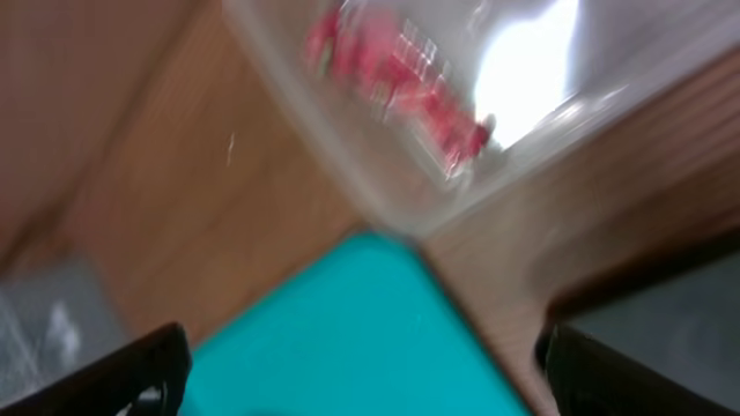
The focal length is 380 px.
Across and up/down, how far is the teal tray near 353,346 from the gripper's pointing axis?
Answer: Move 0.6 inches to the left and 7.8 inches down.
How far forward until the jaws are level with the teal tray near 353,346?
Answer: Looks like 7.8 inches.
